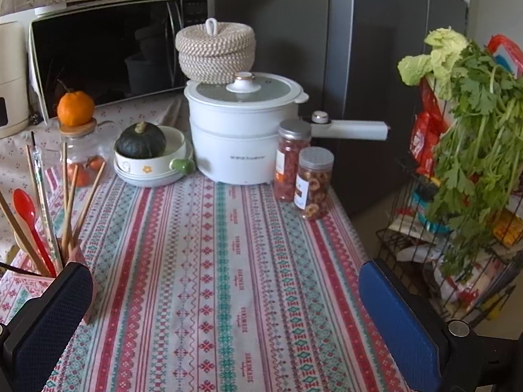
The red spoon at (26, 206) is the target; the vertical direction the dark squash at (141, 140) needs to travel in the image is down.
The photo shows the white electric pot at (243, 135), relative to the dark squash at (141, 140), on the right.
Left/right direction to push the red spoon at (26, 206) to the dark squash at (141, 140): right.
